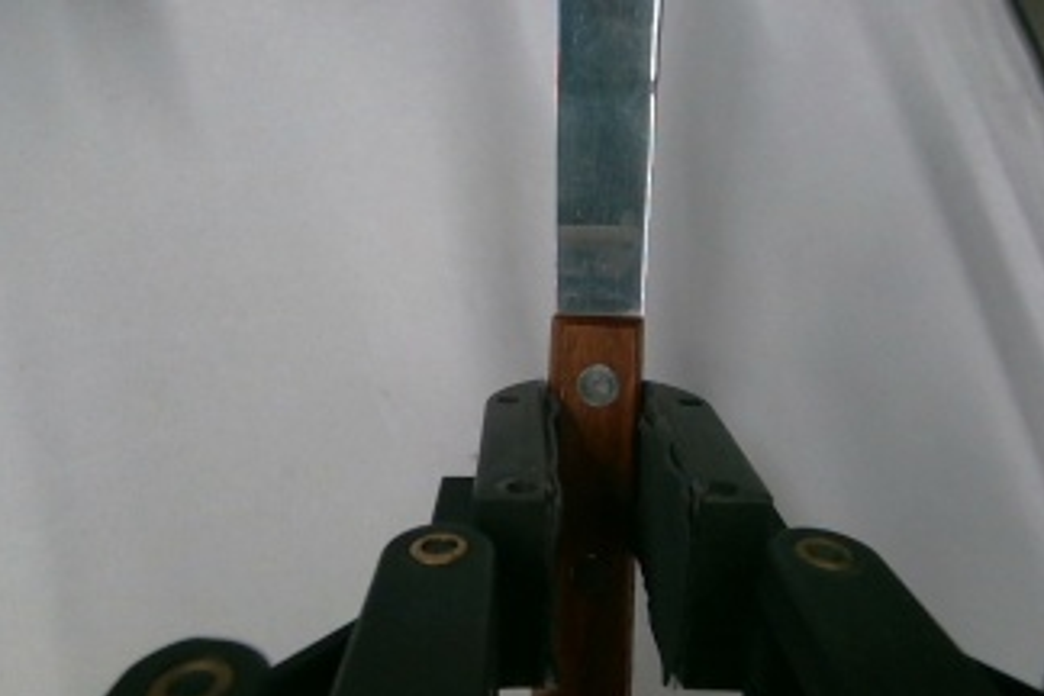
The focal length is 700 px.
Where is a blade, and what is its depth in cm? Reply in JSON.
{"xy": [591, 240], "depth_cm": 8.7}
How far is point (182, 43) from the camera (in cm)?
14.9
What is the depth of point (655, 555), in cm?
8.1
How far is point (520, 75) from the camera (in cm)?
14.6
